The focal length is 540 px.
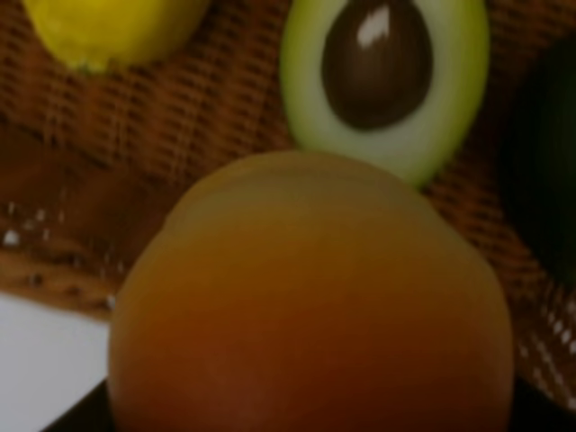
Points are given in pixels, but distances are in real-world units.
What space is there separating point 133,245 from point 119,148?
51mm

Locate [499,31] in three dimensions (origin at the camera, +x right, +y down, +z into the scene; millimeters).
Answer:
(86, -76, 220)

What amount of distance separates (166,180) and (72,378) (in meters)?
0.13

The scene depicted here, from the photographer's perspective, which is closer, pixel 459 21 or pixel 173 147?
pixel 459 21

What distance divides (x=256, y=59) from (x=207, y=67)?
0.066 ft

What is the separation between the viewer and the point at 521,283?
241 millimetres

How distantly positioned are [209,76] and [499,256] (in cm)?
14.5

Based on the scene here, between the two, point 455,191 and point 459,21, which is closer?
point 459,21

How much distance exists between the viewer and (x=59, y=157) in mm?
215

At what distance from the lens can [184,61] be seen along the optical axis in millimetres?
217

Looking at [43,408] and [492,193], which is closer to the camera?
[43,408]

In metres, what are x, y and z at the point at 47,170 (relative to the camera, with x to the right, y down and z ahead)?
(-0.090, -0.018, 0.205)

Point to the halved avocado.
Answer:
[387,76]

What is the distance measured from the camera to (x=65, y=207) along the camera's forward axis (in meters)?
0.19

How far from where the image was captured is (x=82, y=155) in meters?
0.22

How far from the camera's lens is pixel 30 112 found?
8.54 inches

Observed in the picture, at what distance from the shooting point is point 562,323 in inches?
8.79

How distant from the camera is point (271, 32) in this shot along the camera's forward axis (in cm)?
21.6
